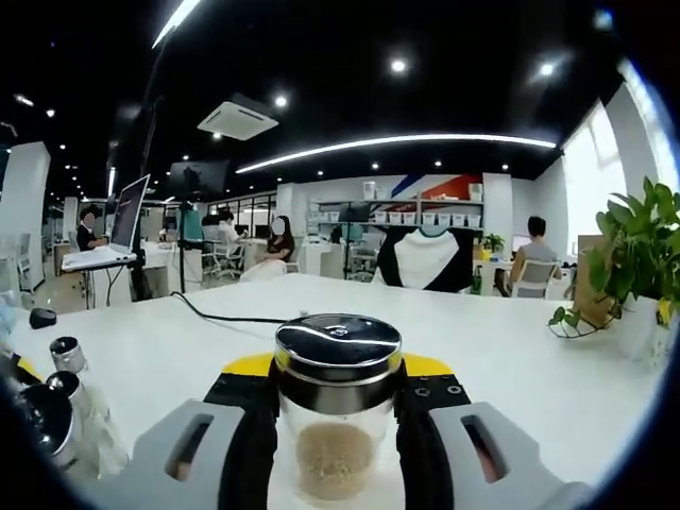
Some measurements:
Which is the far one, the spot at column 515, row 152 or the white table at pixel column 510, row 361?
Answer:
the spot at column 515, row 152
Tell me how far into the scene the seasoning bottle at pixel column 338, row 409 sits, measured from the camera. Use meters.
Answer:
0.07 m
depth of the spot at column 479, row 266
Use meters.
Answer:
2.05 m
